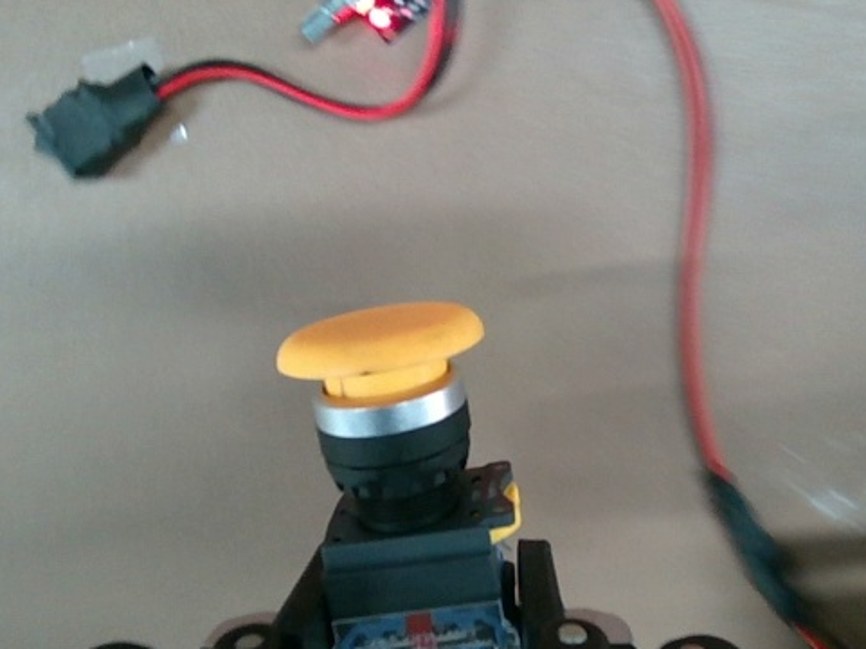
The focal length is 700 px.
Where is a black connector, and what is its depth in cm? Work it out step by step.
Position in the image: (94, 121)
Opposite edges: (50, 154), (153, 90)
Span in the image = sqrt((153 - 50)^2 + (154 - 90)^2) = 121 px
Actual span ≈ 3.5 cm
Depth = focal length * actual span / span in the image = 700 * 3.5 / 121 = 20.2 cm
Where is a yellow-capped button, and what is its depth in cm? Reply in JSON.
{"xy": [384, 350], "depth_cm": 12.9}
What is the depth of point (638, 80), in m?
0.20
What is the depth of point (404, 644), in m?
0.13
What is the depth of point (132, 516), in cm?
23.6
